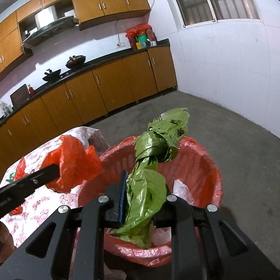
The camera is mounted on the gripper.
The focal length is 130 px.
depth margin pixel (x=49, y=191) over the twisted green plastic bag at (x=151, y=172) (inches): 7
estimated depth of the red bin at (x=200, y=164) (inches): 10
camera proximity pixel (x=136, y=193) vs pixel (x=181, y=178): pixel (x=136, y=193)
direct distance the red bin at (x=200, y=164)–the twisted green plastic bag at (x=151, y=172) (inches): 8
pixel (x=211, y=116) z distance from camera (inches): 47
